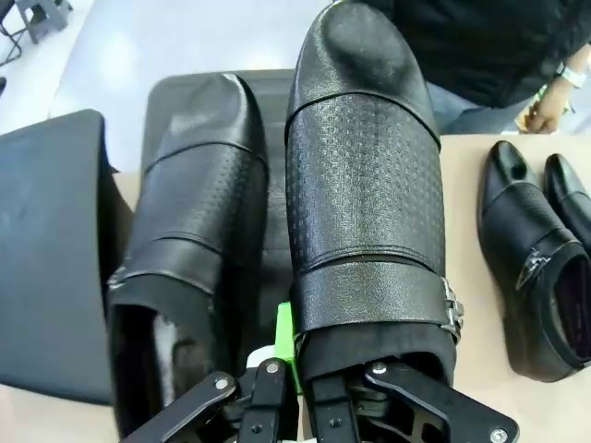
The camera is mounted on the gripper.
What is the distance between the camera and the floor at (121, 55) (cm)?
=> 151.5 centimetres.
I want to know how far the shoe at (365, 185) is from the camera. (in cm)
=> 12.4 centimetres.
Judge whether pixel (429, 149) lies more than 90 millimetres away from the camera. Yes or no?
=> Yes.
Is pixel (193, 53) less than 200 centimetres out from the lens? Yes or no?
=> Yes.
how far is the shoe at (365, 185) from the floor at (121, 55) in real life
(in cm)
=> 195.4 centimetres.
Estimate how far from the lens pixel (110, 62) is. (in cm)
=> 151.0 centimetres.
